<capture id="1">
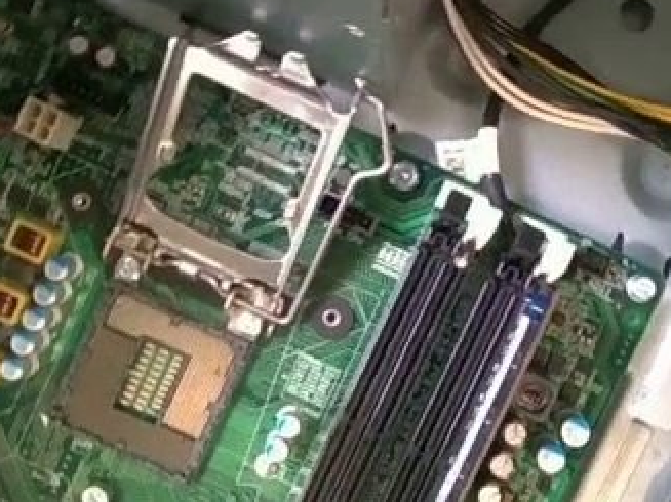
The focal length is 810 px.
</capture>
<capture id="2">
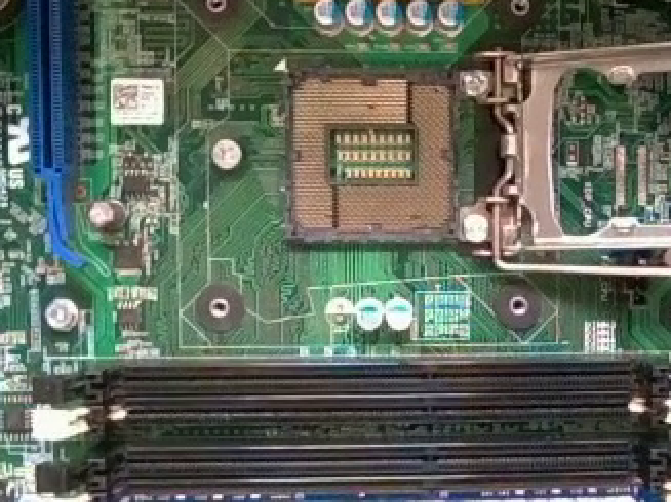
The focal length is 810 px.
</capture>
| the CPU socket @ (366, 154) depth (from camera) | 20.3 centimetres |
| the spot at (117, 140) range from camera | 20.7 centimetres |
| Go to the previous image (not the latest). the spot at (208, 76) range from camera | 22.5 centimetres |
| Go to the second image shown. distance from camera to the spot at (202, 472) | 20.2 centimetres |
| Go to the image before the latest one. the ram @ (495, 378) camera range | 20.0 centimetres |
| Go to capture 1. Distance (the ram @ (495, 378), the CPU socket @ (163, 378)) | 9.1 centimetres |
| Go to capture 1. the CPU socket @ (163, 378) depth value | 22.6 centimetres |
